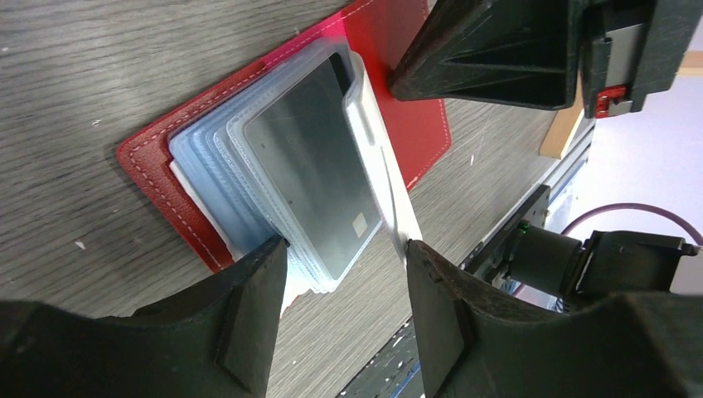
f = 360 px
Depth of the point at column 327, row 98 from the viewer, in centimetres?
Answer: About 13.7 cm.
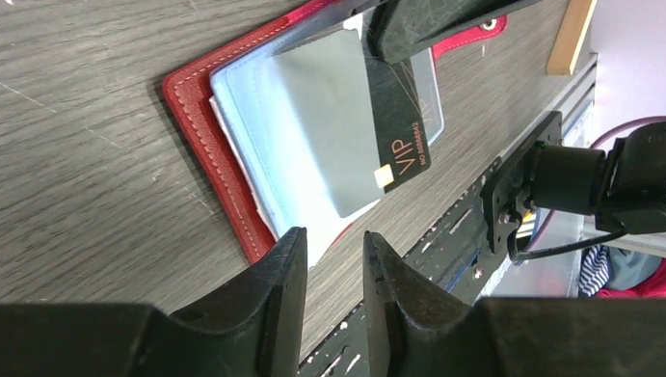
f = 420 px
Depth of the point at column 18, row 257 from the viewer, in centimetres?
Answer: About 11.1 cm.
